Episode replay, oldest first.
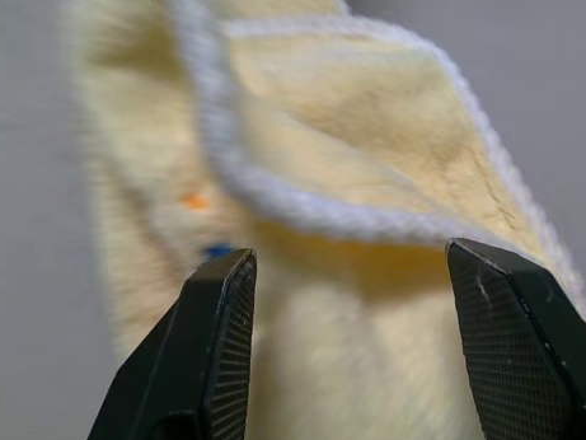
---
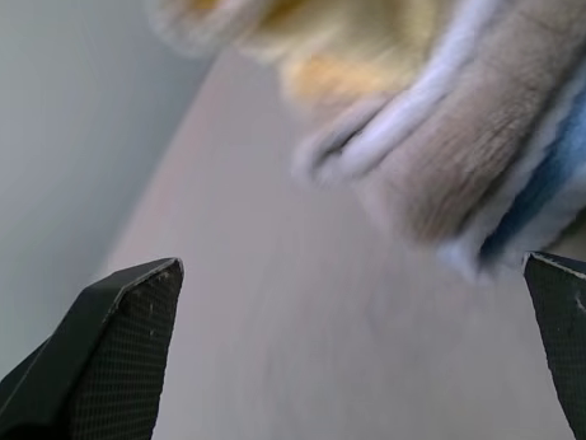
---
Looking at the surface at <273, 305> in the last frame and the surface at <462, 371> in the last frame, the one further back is the surface at <273, 305> in the last frame.
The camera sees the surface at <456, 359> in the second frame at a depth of 154 millimeters.
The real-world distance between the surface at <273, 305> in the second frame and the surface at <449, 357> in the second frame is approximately 128 millimeters.
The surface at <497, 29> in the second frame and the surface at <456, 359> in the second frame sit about 97 millimeters from each other.
